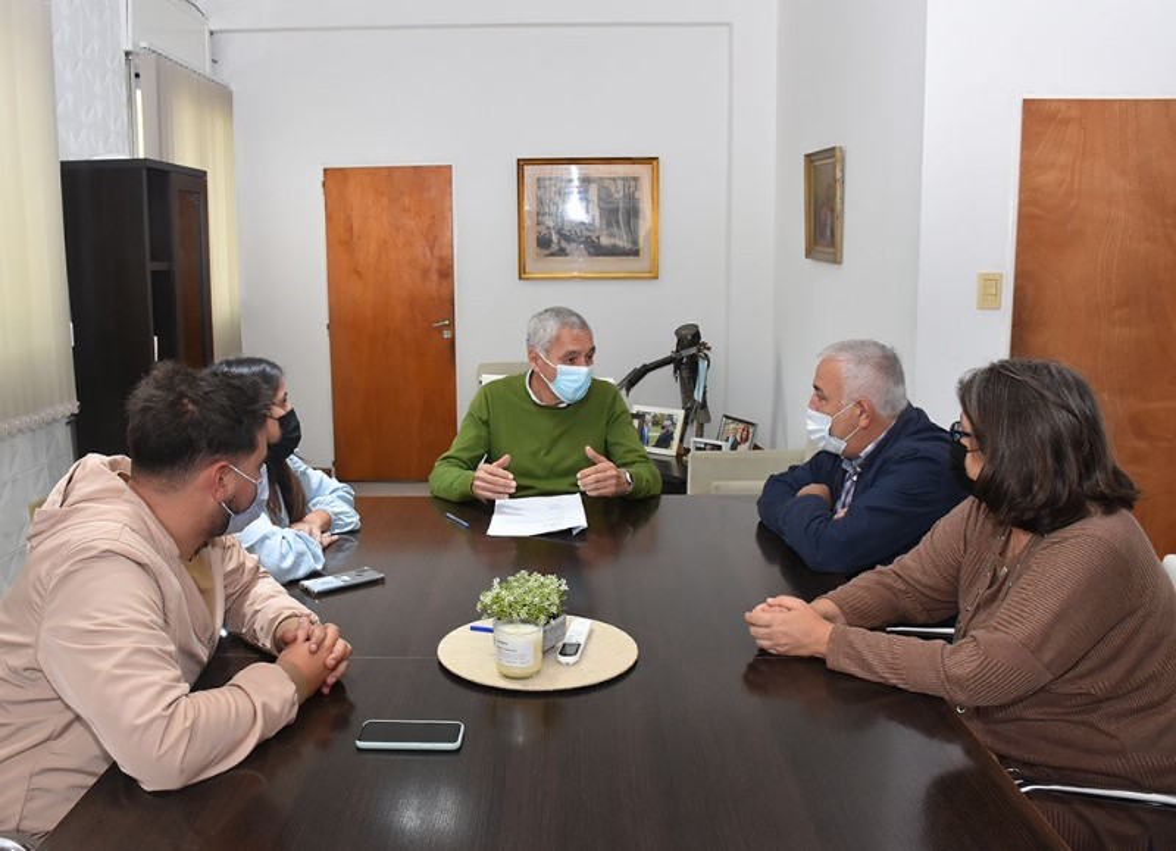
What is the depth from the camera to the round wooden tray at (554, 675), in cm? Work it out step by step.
Edges: (440, 664), (638, 648)
Actual size across the line of sight ≈ 36.0 cm
Apparent size = √((638 − 440)² + (664 − 648)²) = 199 px
Focal length ≈ 1210 px
Depth = focal length × actual size / apparent size = 1210 × 36.0 / 199 = 218.9 cm
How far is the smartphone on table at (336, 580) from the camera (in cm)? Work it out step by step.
Edges: (302, 590), (381, 572)
Actual size across the line of sight ≈ 18.1 cm
Apparent size = √((381 − 302)² + (590 − 572)²) = 81 px
Depth = focal length × actual size / apparent size = 1210 × 18.1 / 81 = 270.4 cm
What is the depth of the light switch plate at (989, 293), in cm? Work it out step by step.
Edges: (989, 272), (989, 311)
Actual size across the line of sight ≈ 14.3 cm
Apparent size = 311 − 272 = 39 px
Depth = focal length × actual size / apparent size = 1210 × 14.3 / 39 = 443.7 cm
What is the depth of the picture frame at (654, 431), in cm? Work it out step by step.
Edges: (631, 417), (684, 417)
Actual size across the line of sight ≈ 29.9 cm
Apparent size = 684 − 631 = 53 px
Depth = focal length × actual size / apparent size = 1210 × 29.9 / 53 = 682.6 cm
